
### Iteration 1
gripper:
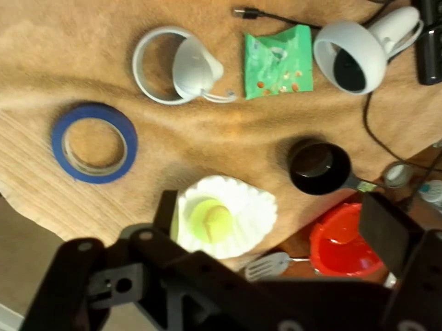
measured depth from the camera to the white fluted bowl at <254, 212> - 50.2 cm.
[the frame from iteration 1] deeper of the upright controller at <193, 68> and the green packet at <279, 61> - The green packet.

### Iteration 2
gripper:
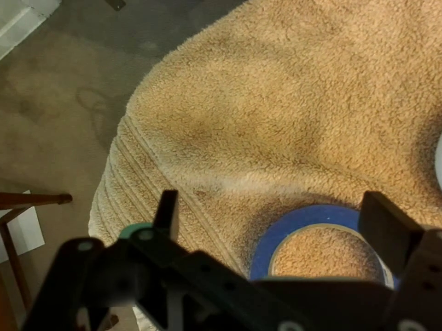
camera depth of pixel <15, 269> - 110.3 cm.
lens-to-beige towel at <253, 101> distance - 28.3 cm.

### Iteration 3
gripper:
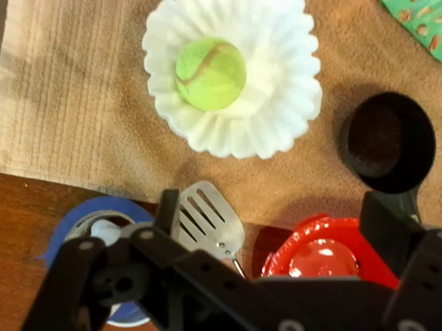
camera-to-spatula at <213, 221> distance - 33.3 cm.
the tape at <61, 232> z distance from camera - 31.3 cm.
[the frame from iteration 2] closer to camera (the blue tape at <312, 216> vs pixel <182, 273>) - Pixel <182, 273>.
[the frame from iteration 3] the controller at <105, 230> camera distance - 31.2 cm.
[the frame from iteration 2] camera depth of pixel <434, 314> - 7.5 cm.
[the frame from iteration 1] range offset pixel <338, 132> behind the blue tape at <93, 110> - 8.5 cm.
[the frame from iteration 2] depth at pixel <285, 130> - 27.6 cm.
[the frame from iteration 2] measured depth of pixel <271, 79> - 28.1 cm.
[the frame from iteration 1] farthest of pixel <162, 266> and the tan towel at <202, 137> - The tan towel at <202, 137>.
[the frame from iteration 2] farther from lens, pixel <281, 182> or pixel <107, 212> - Pixel <107, 212>.
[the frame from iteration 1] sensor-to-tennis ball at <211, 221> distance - 47.6 cm.
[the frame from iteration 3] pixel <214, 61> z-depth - 28.3 cm.
